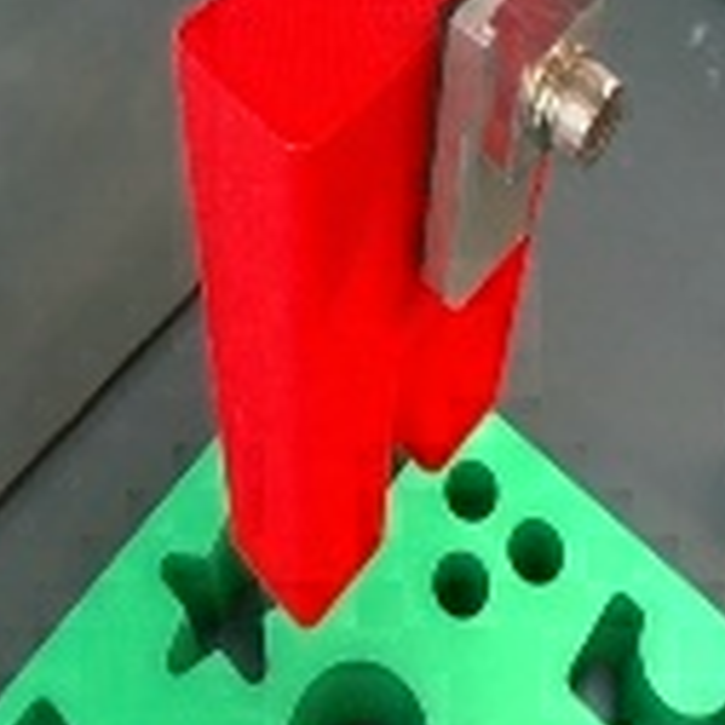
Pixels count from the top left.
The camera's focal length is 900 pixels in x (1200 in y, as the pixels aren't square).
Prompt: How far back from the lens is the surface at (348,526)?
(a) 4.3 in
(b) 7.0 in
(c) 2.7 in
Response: (b)

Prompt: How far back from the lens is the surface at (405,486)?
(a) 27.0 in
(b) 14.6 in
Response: (b)

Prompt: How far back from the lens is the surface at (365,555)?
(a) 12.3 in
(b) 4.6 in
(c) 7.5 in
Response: (c)

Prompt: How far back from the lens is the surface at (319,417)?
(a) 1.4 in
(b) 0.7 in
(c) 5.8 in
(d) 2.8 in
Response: (c)

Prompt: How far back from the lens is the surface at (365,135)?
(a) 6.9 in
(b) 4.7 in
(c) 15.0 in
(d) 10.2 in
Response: (b)

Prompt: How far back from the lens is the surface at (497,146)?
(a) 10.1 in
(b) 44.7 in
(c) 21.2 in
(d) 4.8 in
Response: (d)

